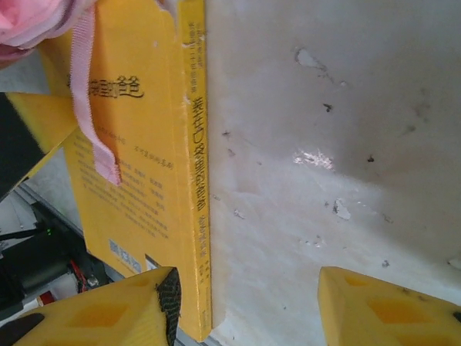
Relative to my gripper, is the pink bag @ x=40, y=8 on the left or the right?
left
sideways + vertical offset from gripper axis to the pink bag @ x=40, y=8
8.9cm to the left, 7.7cm up
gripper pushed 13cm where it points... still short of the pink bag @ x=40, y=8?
no
